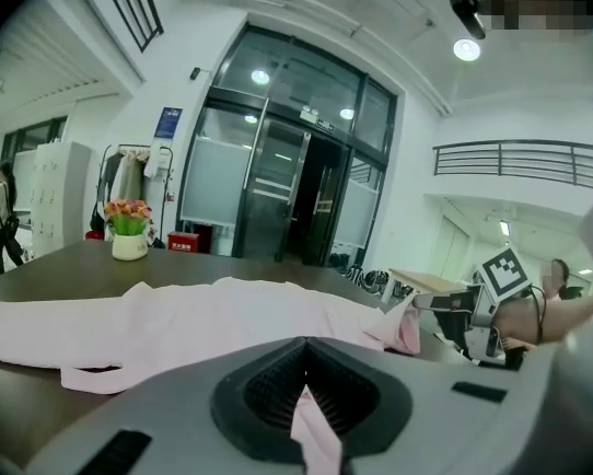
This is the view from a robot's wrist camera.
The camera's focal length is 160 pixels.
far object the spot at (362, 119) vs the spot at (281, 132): The spot at (362, 119).
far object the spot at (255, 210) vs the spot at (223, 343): The spot at (255, 210).
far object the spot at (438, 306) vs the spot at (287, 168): The spot at (287, 168).
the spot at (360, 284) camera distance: 288 cm.
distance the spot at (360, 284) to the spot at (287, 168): 241 cm.
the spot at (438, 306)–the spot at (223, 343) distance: 35 cm.
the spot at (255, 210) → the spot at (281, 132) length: 132 cm.
